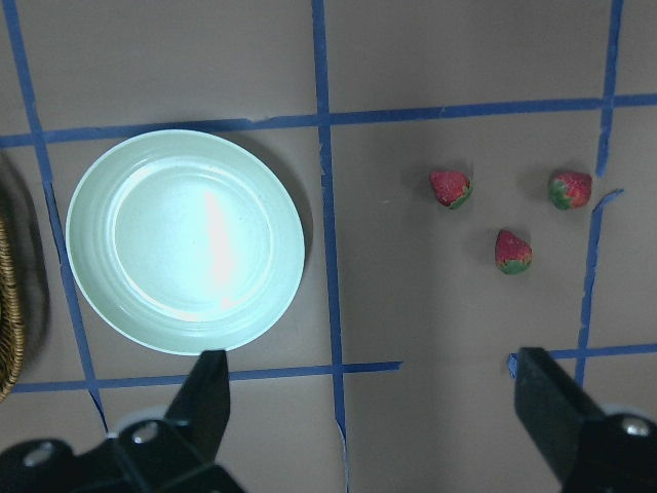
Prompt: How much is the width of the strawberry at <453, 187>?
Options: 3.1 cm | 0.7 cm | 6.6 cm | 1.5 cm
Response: 3.1 cm

